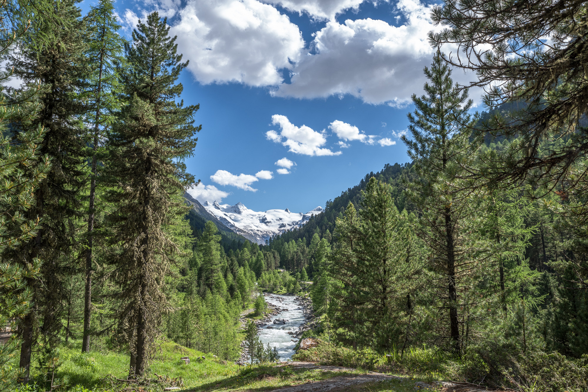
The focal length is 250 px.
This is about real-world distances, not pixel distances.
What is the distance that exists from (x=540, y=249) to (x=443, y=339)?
56246 mm

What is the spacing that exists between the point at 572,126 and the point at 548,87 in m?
0.97

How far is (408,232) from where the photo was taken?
1814cm

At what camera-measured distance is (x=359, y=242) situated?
1784 cm

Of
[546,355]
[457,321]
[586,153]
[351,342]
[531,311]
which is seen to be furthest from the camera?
[351,342]

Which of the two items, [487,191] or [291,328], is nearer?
[487,191]

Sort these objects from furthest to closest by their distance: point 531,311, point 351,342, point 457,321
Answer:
point 351,342
point 457,321
point 531,311

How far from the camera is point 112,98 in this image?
12.2 m

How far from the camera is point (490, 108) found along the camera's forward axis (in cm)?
468

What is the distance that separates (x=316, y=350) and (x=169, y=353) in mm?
11294

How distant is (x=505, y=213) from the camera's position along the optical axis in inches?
596

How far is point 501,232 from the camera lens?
48.1ft

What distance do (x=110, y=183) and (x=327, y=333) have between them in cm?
2478

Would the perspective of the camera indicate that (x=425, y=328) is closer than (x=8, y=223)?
No

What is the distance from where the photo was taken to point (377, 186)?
1700cm

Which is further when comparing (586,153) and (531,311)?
(531,311)

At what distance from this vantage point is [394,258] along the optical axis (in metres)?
14.6

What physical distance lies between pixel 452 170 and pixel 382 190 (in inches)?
443

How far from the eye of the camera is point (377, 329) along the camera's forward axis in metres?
13.5

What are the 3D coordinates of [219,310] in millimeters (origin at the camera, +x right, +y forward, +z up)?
(-10414, 35406, -16039)

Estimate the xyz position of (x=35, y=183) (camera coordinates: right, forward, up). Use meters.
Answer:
(-4.62, 4.54, 0.23)

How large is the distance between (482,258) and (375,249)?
5.41 metres

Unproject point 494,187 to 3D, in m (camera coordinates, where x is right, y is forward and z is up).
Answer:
(3.71, 4.69, 0.16)
